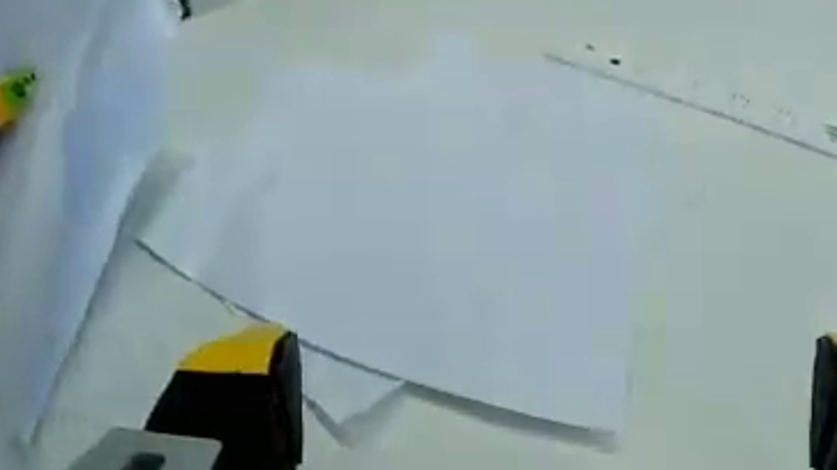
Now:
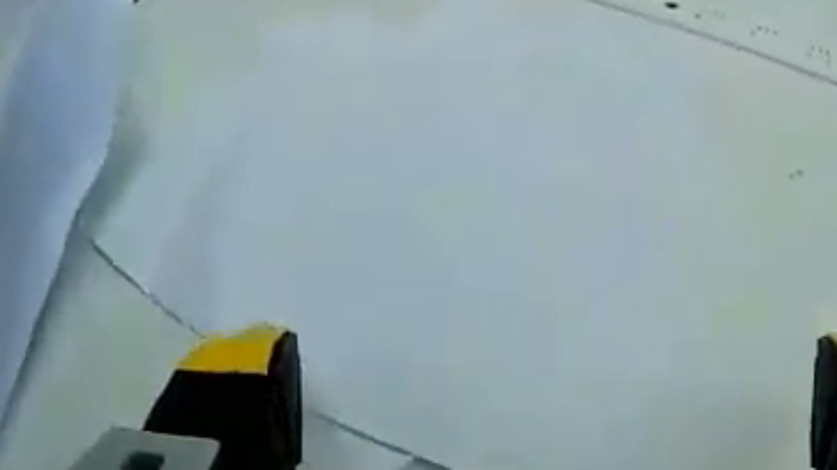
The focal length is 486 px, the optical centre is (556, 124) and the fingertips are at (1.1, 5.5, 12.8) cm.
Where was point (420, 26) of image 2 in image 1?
[416, 75]
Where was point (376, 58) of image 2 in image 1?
[381, 101]
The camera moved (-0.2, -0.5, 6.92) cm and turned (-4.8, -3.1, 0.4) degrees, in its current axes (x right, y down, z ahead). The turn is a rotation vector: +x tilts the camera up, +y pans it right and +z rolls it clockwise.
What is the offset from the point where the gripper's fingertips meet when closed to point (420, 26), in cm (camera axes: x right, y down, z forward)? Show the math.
Same point in image 1: (416, 75)
Lens distortion: small
With the camera's turn undone = (416, 75) rotated by (4.8, 3.1, -0.4) degrees = (442, 35)
Disparity in x = 442 - 420 = 22 px
Pixels from centre = 442 - 556 = -114 px
Depth = (focal length * move right - pixels from centre * move ahead) / disparity = (486 * (-0.2) - (-114) * 6.92) / 22 = (-97.2 - (-788.88)) / 22 = 691.68 / 22 = 31.4 cm
Right of the camera: about -9.2 cm
Down from the camera: about -6.6 cm
From the fingertips = (right, down, depth) - fingertips = (-9.2, -6.6, 31.4) - (1.1, 5.5, 12.8) = (-10.3, -12.1, 18.6) cm
Between the fingers? no
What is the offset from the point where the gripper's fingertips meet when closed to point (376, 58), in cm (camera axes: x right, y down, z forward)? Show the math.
Same point in image 1: (381, 101)
Lens distortion: small
With the camera's turn undone = (381, 101) rotated by (4.8, 3.1, -0.4) degrees = (409, 62)
Disparity in x = 409 - 376 = 33 px
Pixels from centre = 409 - 556 = -147 px
Depth = (focal length * move right - pixels from centre * move ahead) / disparity = (486 * (-0.2) - (-147) * 6.92) / 33 = (-97.2 - (-1017.24)) / 33 = 920.04 / 33 = 27.9 cm
Right of the camera: about -10.9 cm
Down from the camera: about -4.0 cm
From the fingertips = (right, down, depth) - fingertips = (-10.9, -4.0, 27.9) - (1.1, 5.5, 12.8) = (-12.0, -9.5, 15.1) cm
Between the fingers? no
